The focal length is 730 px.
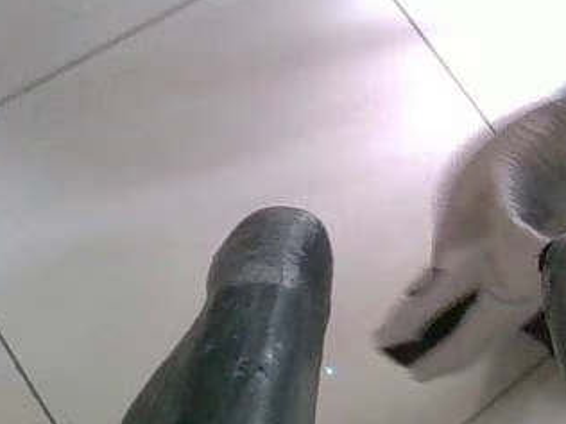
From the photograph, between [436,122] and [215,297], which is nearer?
[215,297]

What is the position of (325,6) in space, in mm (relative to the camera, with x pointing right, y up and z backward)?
(49, 242, -847)

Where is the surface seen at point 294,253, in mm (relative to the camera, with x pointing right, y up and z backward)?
(1, -5, -88)

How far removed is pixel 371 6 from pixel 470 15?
12.0 cm

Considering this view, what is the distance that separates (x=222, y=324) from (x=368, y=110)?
769 millimetres

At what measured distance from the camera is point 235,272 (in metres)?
0.081

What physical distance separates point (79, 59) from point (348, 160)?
320 mm

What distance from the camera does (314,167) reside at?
0.808 m

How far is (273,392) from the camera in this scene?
0.064m

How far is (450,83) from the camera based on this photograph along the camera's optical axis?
2.723ft

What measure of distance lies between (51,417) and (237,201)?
0.911ft

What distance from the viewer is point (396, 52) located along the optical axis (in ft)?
2.747

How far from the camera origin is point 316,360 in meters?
0.077

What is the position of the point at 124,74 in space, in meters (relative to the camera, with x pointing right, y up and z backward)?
(-0.176, 0.154, -0.833)

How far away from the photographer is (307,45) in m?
0.838

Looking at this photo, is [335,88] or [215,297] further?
[335,88]

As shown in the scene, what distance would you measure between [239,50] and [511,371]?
463 millimetres

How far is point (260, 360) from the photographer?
0.066 meters

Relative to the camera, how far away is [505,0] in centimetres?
85.2

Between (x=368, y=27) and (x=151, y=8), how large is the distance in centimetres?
25.0
